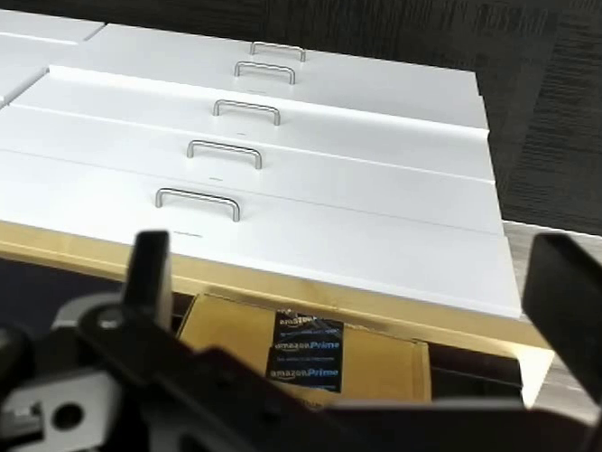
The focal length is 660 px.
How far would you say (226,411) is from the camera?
0.087 meters

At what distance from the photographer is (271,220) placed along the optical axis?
2.770 feet

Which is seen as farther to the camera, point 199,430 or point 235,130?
point 235,130

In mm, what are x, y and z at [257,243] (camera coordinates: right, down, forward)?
(-54, 21, 801)

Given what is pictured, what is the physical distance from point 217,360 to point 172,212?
75.4 centimetres

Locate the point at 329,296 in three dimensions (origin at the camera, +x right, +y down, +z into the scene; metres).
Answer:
(0.030, 0.076, 0.738)

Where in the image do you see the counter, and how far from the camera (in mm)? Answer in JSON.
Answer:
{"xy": [6, 238], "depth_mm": 756}

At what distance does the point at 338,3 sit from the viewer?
1421 mm

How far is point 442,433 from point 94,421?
59mm

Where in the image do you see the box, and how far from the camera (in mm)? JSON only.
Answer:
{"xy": [309, 347], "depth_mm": 652}

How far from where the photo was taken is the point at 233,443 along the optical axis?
8.2cm

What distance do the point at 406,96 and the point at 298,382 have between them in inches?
28.67

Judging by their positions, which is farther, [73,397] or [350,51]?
[350,51]

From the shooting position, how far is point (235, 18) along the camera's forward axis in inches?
57.77

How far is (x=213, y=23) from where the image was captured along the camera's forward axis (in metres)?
1.481

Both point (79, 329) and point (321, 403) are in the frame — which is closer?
point (79, 329)

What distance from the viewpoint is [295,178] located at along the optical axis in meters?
0.936

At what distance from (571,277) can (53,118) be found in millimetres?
991

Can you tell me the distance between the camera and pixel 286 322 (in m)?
0.675
